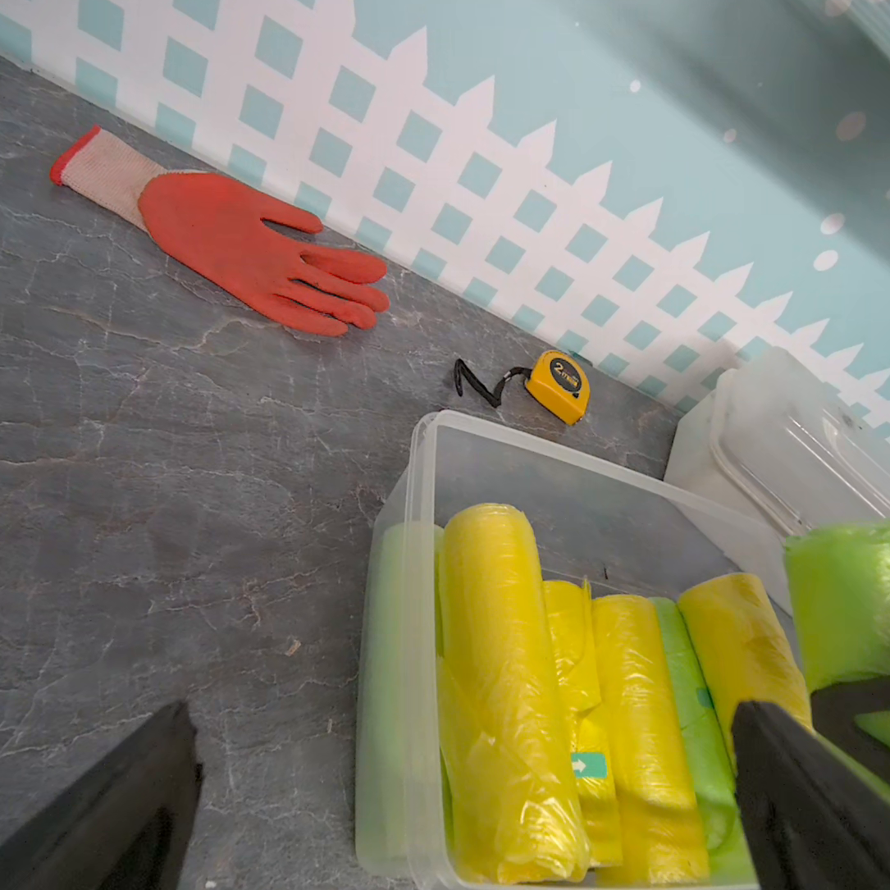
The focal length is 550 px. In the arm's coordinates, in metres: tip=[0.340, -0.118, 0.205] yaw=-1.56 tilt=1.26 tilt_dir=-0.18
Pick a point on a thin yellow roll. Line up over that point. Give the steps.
Thin yellow roll: pixel (519, 838)
Going straight down, the gripper lands at: (219, 868)
Gap right in the picture ≈ 0.082 m
Gap up in the picture ≈ 0.004 m
Picture right, in the arm's axes = (cos(yaw), sin(yaw)) = (cos(-1.56), sin(-1.56)) = (0.011, -1.000)
Picture up, in the arm's axes = (-sin(yaw), cos(yaw)) = (1.000, 0.011)
Move = gap right × picture right + gap up × picture up = 0.082 × (0.011, -1.000) + 0.004 × (1.000, 0.011) = (0.005, -0.082) m
Goal = tip + move = (0.340, -0.118) + (0.005, -0.082) = (0.345, -0.200) m
Distance to move = √(0.005² + (-0.082)²) = 0.082 m
Lined up before moving (within 0.02 m)? 0.082 ≥ 0.02, so no
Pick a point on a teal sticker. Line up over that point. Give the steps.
Teal sticker: pixel (591, 766)
Going straight down, the gripper lands at: (219, 868)
Gap right in the picture ≈ 0.156 m
Gap up in the picture ≈ 0.041 m
Picture right, in the arm's axes = (cos(yaw), sin(yaw)) = (cos(-1.56), sin(-1.56)) = (0.011, -1.000)
Picture up, in the arm's axes = (-sin(yaw), cos(yaw)) = (1.000, 0.011)
Move = gap right × picture right + gap up × picture up = 0.156 × (0.011, -1.000) + 0.041 × (1.000, 0.011) = (0.043, -0.156) m
Goal = tip + move = (0.340, -0.118) + (0.043, -0.156) = (0.383, -0.274) m
Distance to move = √(0.043² + (-0.156)²) = 0.162 m
Lined up before moving (within 0.02 m)? 0.162 ≥ 0.02, so no
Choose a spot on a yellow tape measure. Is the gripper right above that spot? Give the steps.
Yellow tape measure: pixel (558, 384)
Going straight down, the gripper lands at: (219, 868)
Gap right in the picture ≈ 0.192 m
Gap up in the picture ≈ 0.329 m
Picture right, in the arm's axes = (cos(yaw), sin(yaw)) = (cos(-1.56), sin(-1.56)) = (0.011, -1.000)
Picture up, in the arm's axes = (-sin(yaw), cos(yaw)) = (1.000, 0.011)
Move = gap right × picture right + gap up × picture up = 0.192 × (0.011, -1.000) + 0.329 × (1.000, 0.011) = (0.331, -0.188) m
Goal = tip + move = (0.340, -0.118) + (0.331, -0.188) = (0.671, -0.306) m
Distance to move = √(0.331² + (-0.188)²) = 0.381 m
Lined up (within 0.02 m)? 0.381 ≥ 0.02, so no
